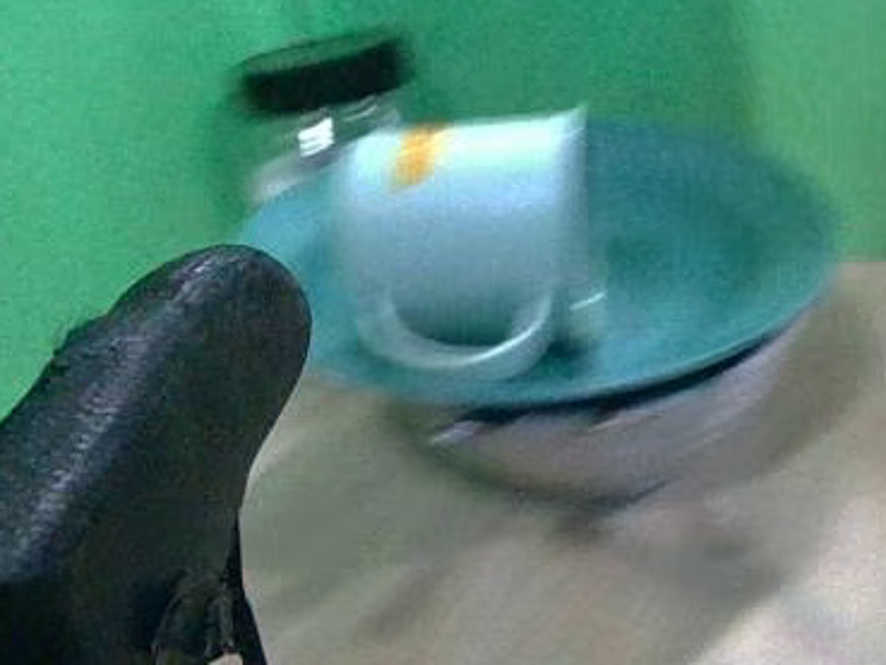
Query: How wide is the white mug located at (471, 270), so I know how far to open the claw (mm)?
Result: 79mm
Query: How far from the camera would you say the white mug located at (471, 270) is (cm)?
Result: 29.3cm
